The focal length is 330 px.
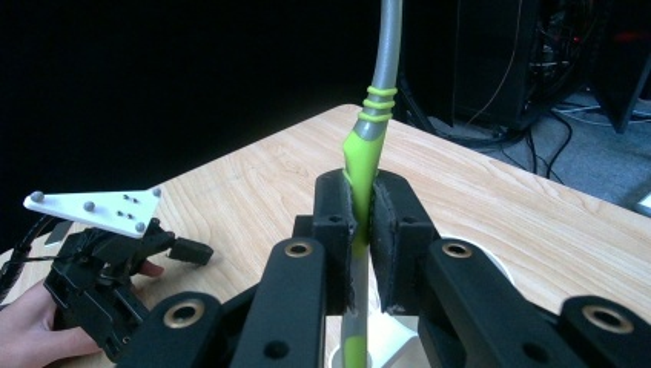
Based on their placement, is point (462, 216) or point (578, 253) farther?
point (462, 216)

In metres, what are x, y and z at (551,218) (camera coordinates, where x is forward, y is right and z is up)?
(0.338, 0.233, -0.034)

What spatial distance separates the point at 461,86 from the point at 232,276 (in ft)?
4.88

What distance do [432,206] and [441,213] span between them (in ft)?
0.05

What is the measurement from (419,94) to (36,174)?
149.8 centimetres

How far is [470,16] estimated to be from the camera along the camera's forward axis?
1.35 meters

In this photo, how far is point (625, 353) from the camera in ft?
0.16

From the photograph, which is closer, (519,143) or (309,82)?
(309,82)

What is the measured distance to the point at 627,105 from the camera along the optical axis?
122.3 centimetres

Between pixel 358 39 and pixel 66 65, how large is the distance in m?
0.67

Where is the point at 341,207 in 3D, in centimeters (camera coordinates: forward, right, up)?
(8.4, 0.4, -0.6)

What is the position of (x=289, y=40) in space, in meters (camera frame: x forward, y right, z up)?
(0.809, -0.084, 0.352)

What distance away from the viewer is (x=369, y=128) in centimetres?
9.3

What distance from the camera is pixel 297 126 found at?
60.7cm

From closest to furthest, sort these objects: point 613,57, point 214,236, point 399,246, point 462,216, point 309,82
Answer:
point 399,246, point 462,216, point 214,236, point 309,82, point 613,57

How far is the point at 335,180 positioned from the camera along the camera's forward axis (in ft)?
0.32

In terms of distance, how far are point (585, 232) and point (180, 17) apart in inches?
29.17

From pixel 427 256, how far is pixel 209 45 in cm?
76.1

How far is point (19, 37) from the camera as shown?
1.768ft

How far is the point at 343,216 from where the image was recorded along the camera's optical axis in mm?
80

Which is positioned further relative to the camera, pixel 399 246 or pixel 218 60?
pixel 218 60

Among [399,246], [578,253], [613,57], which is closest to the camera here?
[399,246]

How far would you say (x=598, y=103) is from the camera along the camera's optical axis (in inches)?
65.28
